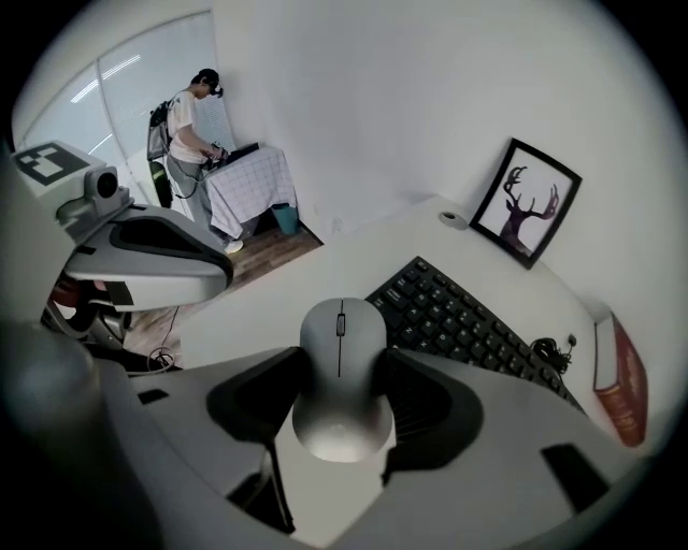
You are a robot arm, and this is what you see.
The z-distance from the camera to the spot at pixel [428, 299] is 6.6 inches.
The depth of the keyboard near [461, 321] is 5.7 inches.
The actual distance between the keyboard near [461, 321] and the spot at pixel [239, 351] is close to 9.5 inches.
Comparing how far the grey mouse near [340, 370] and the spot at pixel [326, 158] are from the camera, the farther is the spot at pixel [326, 158].
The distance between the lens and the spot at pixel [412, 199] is 17.8 inches.
